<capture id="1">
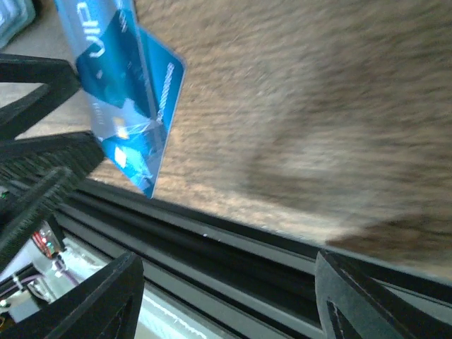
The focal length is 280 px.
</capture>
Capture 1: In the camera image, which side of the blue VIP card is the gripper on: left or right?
Right.
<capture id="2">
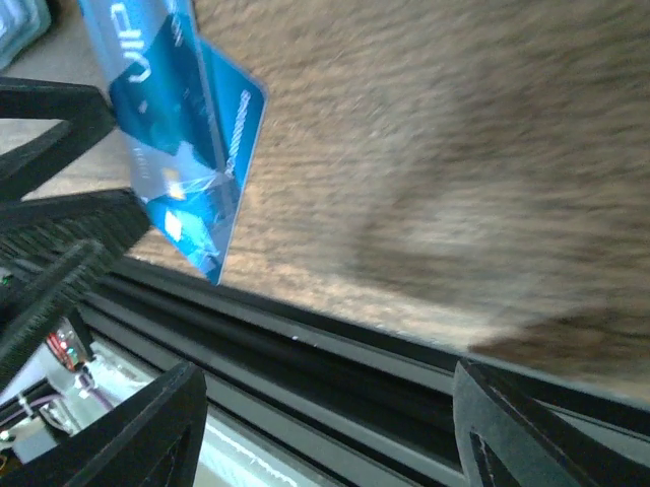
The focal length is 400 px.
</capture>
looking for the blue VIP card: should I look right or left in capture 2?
Left.
